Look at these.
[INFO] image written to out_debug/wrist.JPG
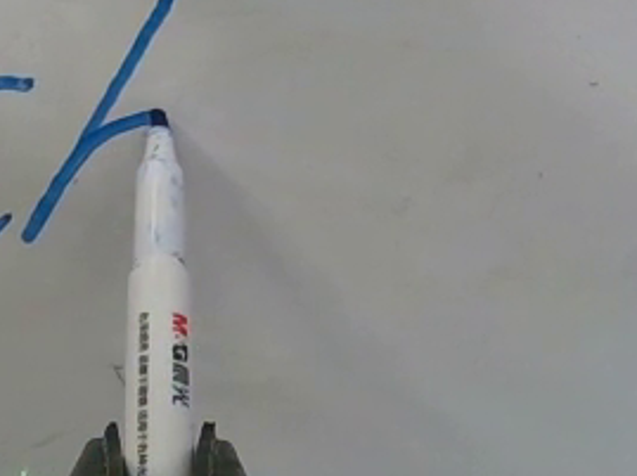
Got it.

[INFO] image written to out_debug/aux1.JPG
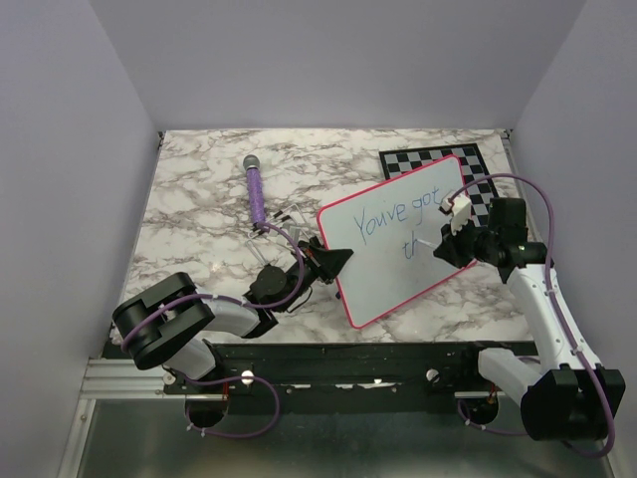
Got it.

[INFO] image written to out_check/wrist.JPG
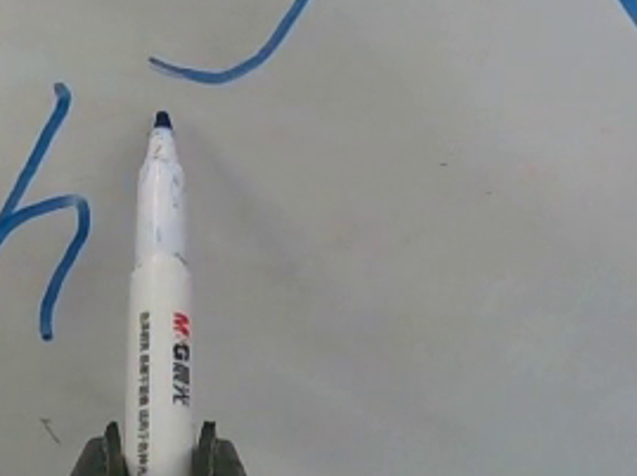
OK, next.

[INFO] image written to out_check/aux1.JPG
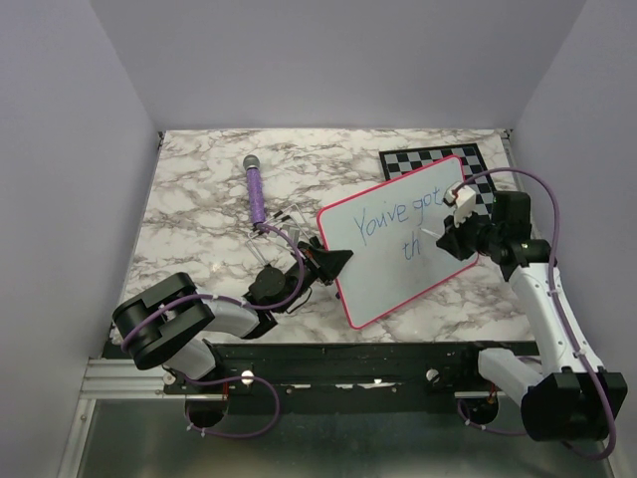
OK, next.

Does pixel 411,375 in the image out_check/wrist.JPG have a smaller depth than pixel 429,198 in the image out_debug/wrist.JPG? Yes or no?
No.

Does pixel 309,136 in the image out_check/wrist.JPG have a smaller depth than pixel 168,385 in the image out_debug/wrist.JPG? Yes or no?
No.

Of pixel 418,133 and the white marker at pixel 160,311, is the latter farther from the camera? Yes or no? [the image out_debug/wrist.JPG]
No.

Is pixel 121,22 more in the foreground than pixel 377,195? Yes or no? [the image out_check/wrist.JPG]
Yes.

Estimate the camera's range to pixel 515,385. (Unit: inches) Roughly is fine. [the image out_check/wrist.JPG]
8

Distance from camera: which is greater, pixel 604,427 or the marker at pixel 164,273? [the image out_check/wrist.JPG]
pixel 604,427

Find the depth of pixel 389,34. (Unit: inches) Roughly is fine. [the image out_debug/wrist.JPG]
6

